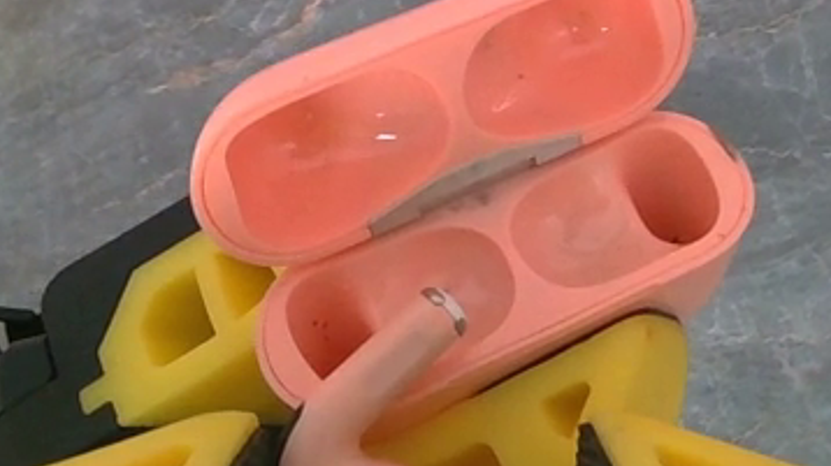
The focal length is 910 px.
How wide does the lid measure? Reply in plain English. Close to 0.022 metres.
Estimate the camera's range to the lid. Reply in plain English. Around 0.103 metres.
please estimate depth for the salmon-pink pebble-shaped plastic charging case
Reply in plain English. The salmon-pink pebble-shaped plastic charging case sits about 0.104 metres away.
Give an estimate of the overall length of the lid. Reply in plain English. About 0.060 metres.
